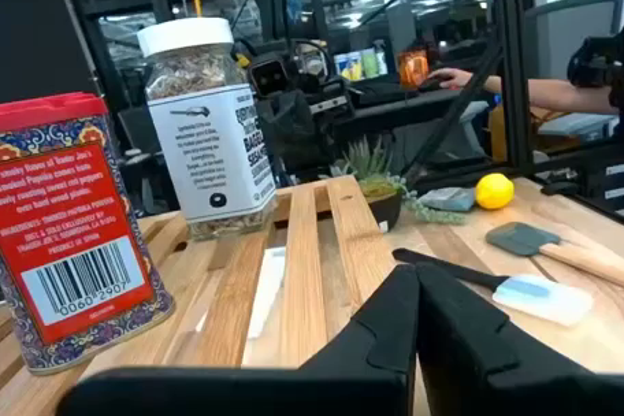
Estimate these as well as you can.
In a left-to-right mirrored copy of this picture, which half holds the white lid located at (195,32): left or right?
right

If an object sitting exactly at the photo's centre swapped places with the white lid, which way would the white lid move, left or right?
right

